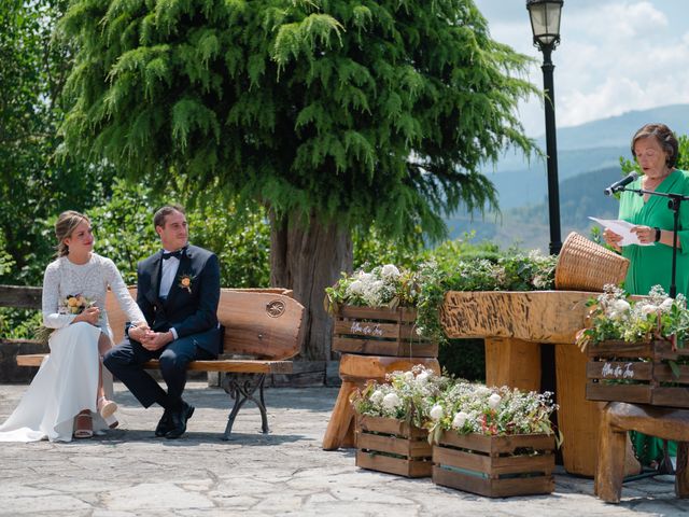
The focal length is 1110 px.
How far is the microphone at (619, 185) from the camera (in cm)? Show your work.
Edge pixels: (605, 194), (638, 174)
True span parallel to the image plane ≈ 24.9 cm
Apparent span = √((638 - 605)² + (194 - 174)²) = 39 px
Depth = focal length · true span / apparent span = 1110 · 24.9 / 39 = 708.7 cm
